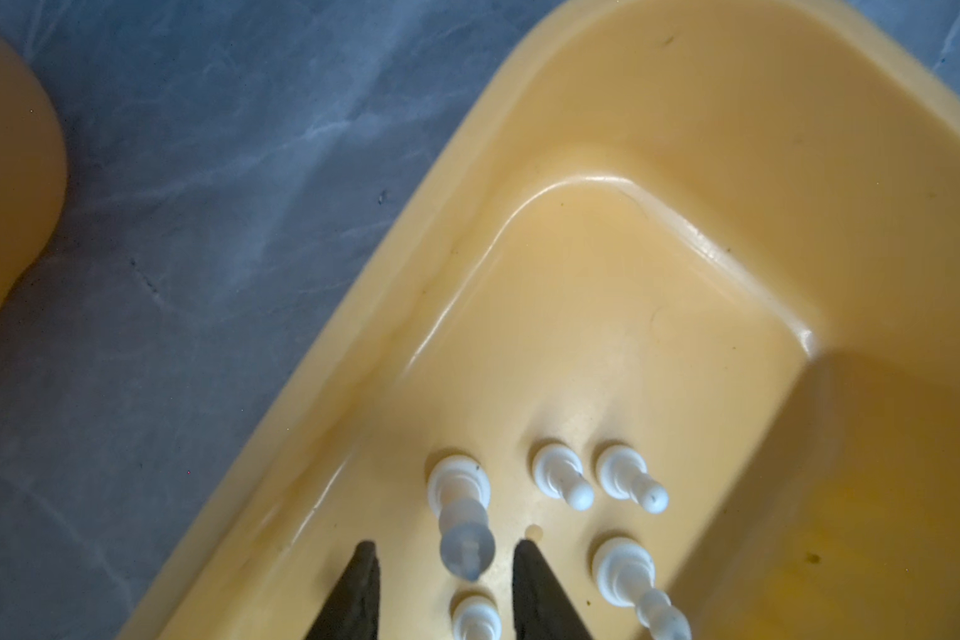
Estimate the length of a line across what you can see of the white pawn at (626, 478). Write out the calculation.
Real span ≈ 2.2 cm
Opposite edges: (605, 448), (650, 512)
Apparent span = √((650 − 605)² + (512 − 448)²) = 78 px
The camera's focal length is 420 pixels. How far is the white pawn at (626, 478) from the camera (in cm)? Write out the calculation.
Depth = focal length × real span / apparent span = 420 × 2.2 / 78 = 11.8 cm
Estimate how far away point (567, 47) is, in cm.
7.5
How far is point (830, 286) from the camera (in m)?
0.128
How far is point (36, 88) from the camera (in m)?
0.116
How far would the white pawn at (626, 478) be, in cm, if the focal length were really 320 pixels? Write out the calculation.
Depth = focal length × real span / apparent span = 320 × 2.2 / 78 = 9.0 cm
